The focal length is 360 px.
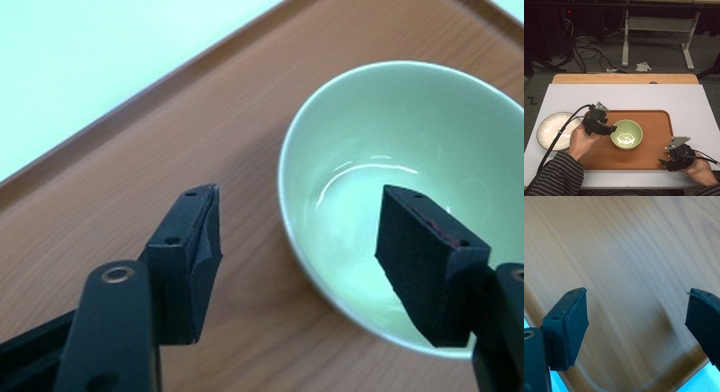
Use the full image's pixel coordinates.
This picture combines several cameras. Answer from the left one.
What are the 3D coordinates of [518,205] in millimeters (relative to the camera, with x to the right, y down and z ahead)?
(116, 4, 159)

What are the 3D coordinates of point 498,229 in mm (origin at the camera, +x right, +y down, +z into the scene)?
(112, 16, 166)

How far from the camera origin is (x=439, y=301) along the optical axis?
76 millimetres

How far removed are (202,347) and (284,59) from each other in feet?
0.583

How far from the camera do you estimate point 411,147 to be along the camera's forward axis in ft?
0.617

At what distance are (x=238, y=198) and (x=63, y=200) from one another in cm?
9.1

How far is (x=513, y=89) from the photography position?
0.787 ft

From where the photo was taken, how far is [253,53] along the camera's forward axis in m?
0.230

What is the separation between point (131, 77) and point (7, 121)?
0.237 ft

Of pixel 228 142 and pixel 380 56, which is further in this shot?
pixel 380 56

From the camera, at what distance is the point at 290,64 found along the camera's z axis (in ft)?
0.755

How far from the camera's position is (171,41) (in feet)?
0.754

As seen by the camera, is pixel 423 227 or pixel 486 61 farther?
pixel 486 61

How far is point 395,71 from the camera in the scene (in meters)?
0.156

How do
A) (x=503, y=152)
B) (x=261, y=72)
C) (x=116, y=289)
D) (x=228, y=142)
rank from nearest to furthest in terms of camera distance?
(x=116, y=289), (x=503, y=152), (x=228, y=142), (x=261, y=72)

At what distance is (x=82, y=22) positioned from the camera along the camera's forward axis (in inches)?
8.98

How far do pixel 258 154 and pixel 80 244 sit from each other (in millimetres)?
104

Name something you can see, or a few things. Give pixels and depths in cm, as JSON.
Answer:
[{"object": "wooden tray", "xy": [80, 203], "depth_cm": 18.5}, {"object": "pale green bowl", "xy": [441, 188], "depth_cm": 19.0}]
